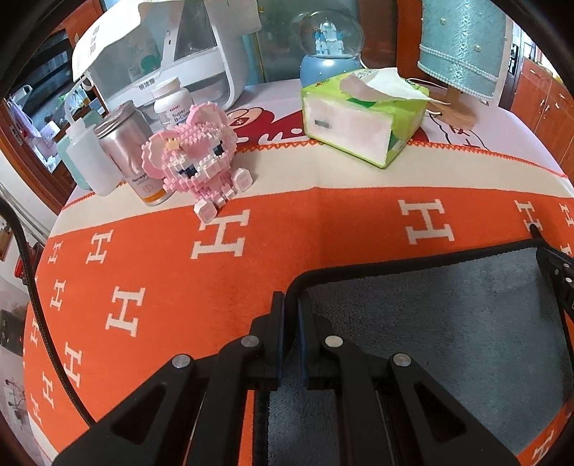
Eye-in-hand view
closer one (pixel 354,231, pixel 451,358) = pixel 451,358
orange tablecloth in view = 1.
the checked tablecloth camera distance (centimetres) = Not in frame.
metal tin position in the image = 131,151
distance between pixel 208,90 and pixel 168,142 (centimetres) = 21.1
